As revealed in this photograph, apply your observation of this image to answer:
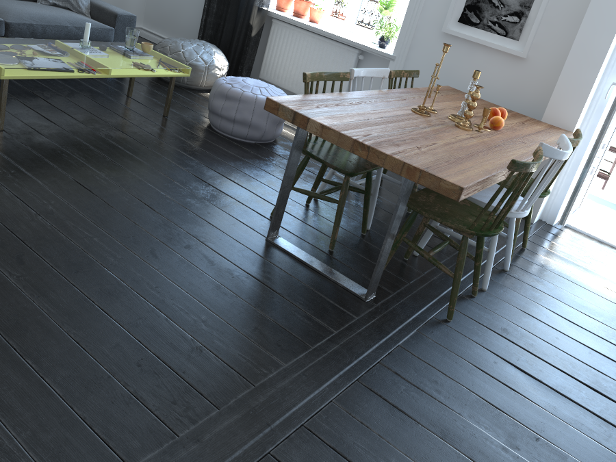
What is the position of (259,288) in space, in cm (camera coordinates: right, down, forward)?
(-21, 25, 267)

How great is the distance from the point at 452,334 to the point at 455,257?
0.83 metres

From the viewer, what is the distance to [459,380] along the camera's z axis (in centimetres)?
248

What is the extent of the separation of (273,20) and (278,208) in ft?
10.4

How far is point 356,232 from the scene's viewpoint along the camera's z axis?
3.45 metres

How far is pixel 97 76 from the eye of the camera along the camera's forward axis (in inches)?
142

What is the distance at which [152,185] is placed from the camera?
10.8ft

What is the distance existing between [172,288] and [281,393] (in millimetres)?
666

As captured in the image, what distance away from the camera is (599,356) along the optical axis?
2.96 meters

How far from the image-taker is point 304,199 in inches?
145

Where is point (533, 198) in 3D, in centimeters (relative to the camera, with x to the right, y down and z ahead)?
(115, -17, 311)

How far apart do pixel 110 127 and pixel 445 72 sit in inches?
102

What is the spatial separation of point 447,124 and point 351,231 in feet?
2.62

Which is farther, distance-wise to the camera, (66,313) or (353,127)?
(353,127)

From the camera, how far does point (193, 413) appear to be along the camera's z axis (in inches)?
76.3

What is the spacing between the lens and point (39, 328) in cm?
207

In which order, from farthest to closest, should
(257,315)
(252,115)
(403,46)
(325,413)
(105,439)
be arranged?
1. (403,46)
2. (252,115)
3. (257,315)
4. (325,413)
5. (105,439)

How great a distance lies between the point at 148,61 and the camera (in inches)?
442

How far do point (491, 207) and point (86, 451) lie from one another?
220 cm

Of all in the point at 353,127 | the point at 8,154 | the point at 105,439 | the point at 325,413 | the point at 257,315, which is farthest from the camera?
the point at 8,154

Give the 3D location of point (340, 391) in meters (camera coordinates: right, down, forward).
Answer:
(0.11, 0.56, 2.22)

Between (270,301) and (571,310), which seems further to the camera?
(571,310)

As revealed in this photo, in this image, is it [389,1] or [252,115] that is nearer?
[252,115]
